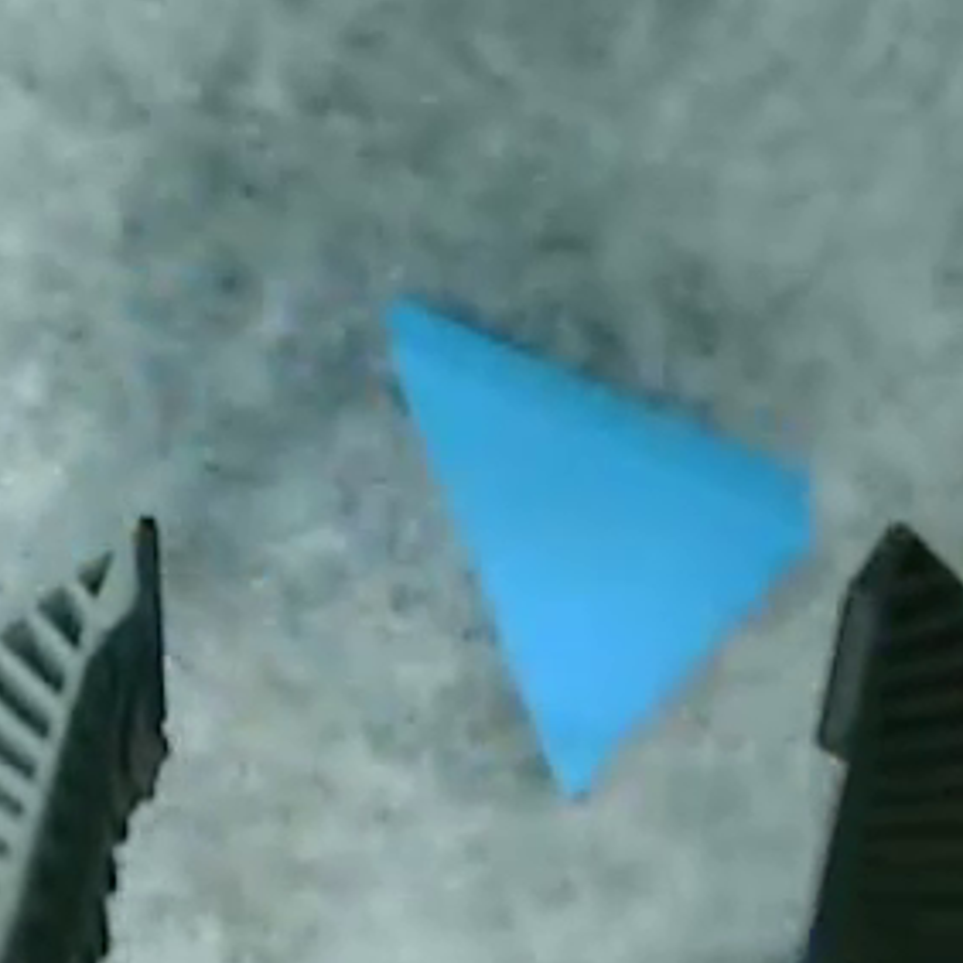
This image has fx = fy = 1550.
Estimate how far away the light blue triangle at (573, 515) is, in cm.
10.3
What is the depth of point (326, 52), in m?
0.09
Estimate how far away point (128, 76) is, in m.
0.09
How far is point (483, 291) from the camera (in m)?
0.10
